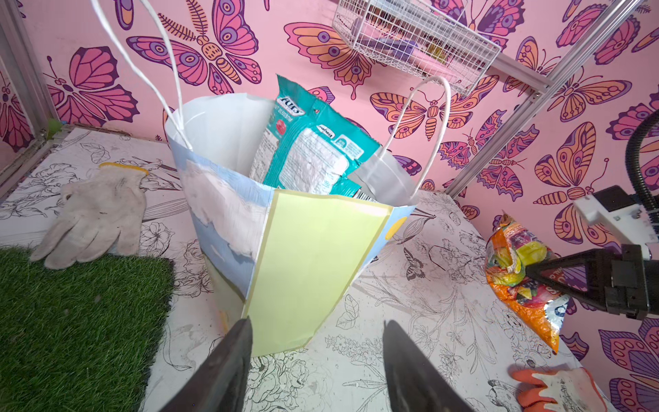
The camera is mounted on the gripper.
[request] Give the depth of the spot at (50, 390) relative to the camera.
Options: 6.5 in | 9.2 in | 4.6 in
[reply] 9.2 in
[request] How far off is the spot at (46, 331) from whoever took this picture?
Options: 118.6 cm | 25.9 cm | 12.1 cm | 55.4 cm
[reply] 25.9 cm
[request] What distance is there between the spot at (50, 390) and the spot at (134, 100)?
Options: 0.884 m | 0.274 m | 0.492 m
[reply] 0.492 m
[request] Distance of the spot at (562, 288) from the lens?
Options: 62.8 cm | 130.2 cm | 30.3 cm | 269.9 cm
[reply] 30.3 cm
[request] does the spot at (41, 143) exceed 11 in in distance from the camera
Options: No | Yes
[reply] Yes
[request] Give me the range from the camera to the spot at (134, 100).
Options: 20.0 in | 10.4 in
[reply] 20.0 in
